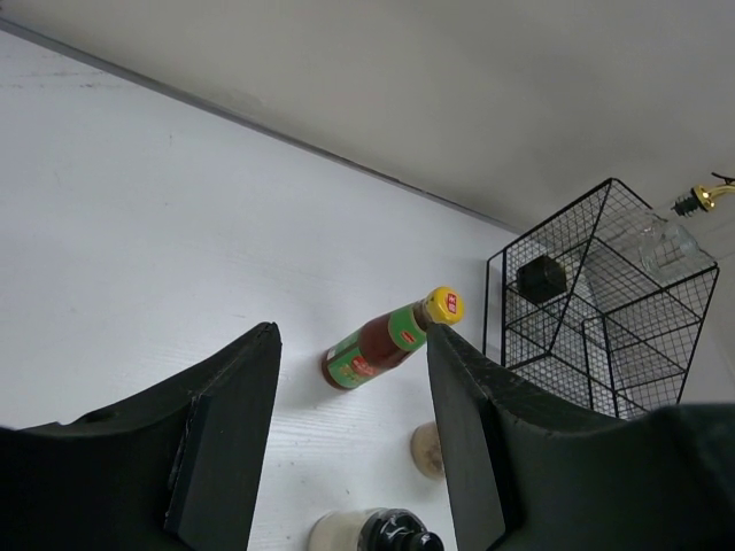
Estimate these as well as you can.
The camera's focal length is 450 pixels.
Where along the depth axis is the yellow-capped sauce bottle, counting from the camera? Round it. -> Roughly 16 inches
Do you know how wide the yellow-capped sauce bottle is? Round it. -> Roughly 2 inches
